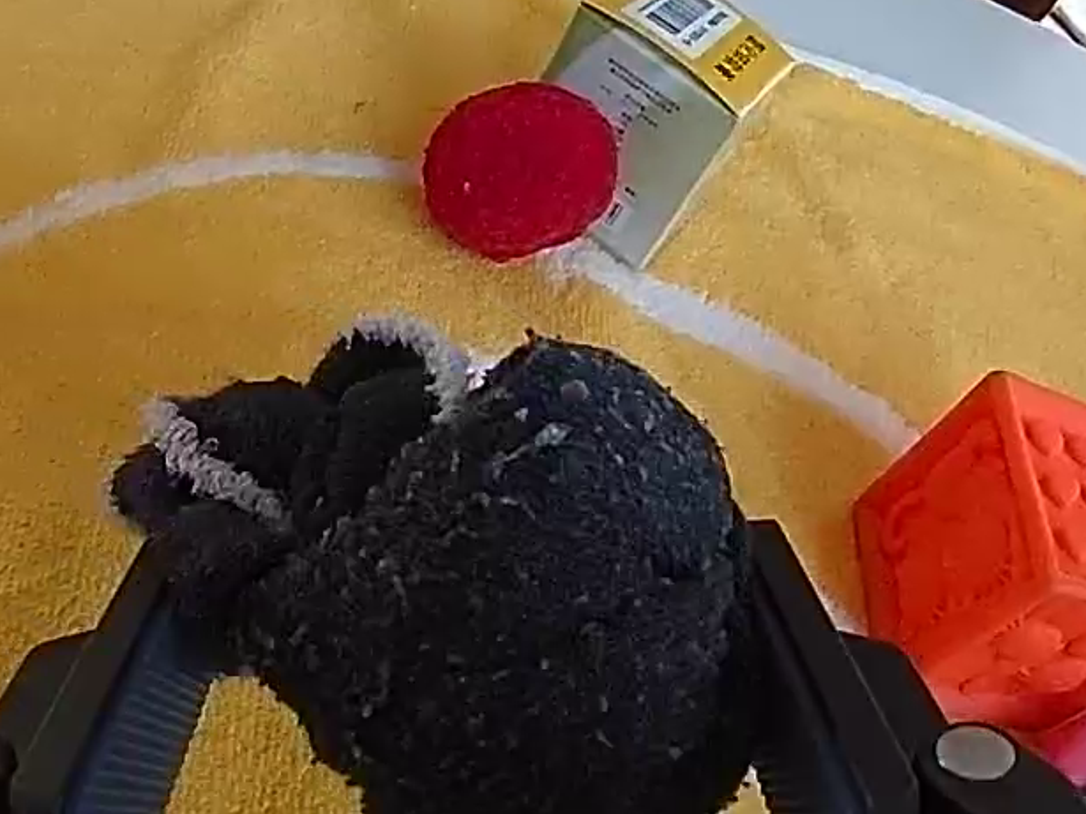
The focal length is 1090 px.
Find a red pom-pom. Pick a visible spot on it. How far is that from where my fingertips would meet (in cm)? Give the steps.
Where the fingertips would meet: pixel (464, 544), depth ≈ 13.1 cm
Red pom-pom: pixel (523, 159), depth ≈ 22.8 cm
Forward = object depth - fingertip depth = 22.8 - 13.1 = 9.7 cm
Right of the fingertips ≈ 1.2 cm
Down from the fingertips ≈ -5.6 cm
Total distance = sqrt(forward^2 + right^2 + down^2) = sqrt(9.7^2 + 1.2^2 + (-5.6)^2) = 11.3 cm
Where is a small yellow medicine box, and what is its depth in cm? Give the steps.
Pixel: (650, 48)
Edge pixels: (559, 46), (714, 161)
Apparent span = sqrt((714 - 559)^2 + (161 - 46)^2) = 193 px
True span ≈ 4.3 cm
Distance from the camera = focal length * true span / apparent span = 1090 * 4.3 / 193 = 24.3 cm
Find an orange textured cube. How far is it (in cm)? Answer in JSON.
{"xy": [1025, 550], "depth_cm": 17.8}
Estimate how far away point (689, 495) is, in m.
0.102
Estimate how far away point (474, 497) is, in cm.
9.6
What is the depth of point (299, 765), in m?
0.154
